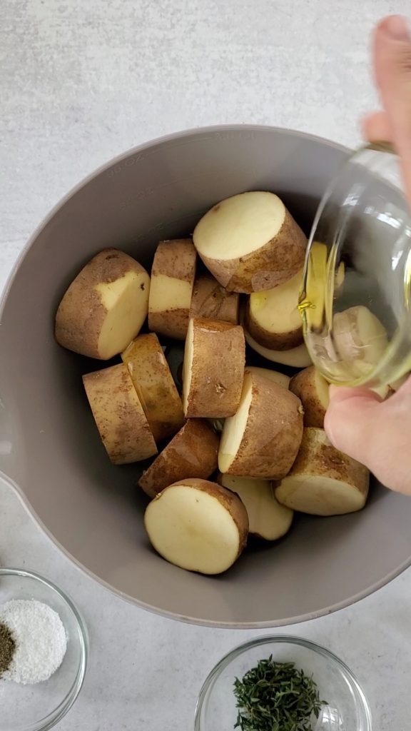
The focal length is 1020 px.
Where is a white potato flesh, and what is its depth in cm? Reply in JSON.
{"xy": [193, 530], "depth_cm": 57.3}
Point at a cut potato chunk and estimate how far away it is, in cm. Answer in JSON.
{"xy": [250, 242], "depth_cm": 57.8}
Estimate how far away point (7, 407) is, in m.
0.546
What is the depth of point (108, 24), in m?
0.662
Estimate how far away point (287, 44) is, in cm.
66.4
